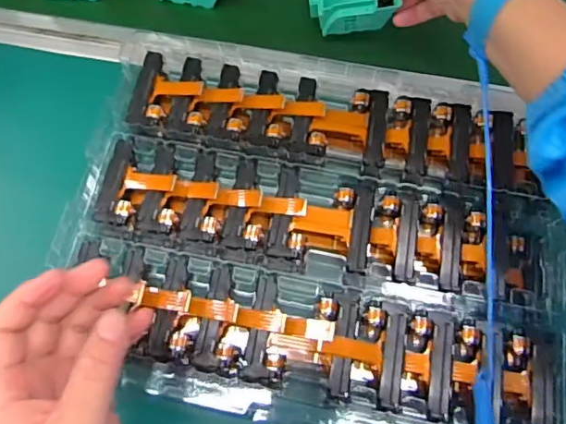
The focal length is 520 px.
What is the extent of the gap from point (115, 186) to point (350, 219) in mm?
183

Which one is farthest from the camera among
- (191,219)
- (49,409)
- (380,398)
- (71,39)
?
(71,39)

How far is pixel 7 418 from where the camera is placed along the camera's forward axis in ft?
0.79

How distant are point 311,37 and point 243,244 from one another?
232 mm

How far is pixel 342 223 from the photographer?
39.2cm

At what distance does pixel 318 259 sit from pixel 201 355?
11.3 cm

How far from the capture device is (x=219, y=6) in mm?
505

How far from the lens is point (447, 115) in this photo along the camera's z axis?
417 mm

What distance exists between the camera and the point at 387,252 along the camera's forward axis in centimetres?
38.9

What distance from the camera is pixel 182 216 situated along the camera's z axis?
1.286 ft

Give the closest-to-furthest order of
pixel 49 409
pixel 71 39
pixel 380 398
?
pixel 49 409 → pixel 380 398 → pixel 71 39

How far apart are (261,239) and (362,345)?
102mm

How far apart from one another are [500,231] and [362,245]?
0.10 m

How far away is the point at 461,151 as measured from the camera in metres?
0.41

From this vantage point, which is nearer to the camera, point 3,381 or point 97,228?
point 3,381

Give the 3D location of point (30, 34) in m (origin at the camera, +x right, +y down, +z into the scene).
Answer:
(-0.242, -0.171, 0.483)

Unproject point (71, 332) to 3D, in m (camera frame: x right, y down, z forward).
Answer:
(-0.118, 0.066, 0.296)

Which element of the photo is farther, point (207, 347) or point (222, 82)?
point (222, 82)

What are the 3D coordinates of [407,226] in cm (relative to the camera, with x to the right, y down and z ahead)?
(9.2, 1.0, 39.0)

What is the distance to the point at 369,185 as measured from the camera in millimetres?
396

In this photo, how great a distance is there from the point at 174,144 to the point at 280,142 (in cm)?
8.4

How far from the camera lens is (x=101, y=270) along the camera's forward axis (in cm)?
28.5

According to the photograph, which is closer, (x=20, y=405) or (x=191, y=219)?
(x=20, y=405)
